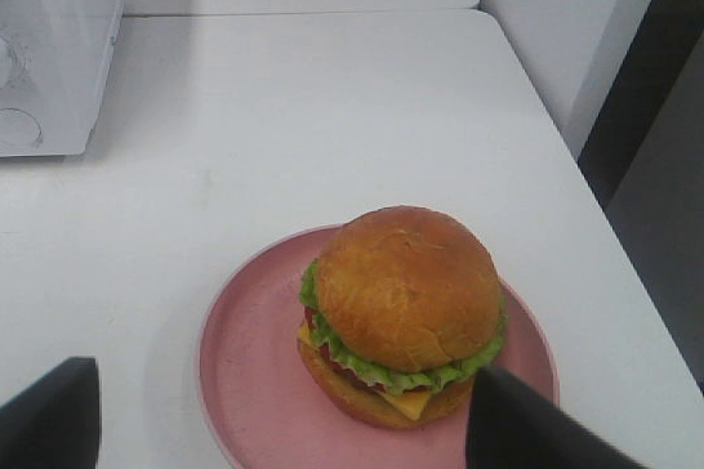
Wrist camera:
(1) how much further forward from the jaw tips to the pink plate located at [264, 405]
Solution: 21.2 cm.
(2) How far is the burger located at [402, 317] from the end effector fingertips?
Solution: 20.2 cm.
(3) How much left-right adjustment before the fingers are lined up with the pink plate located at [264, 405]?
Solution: 1.1 cm to the left.
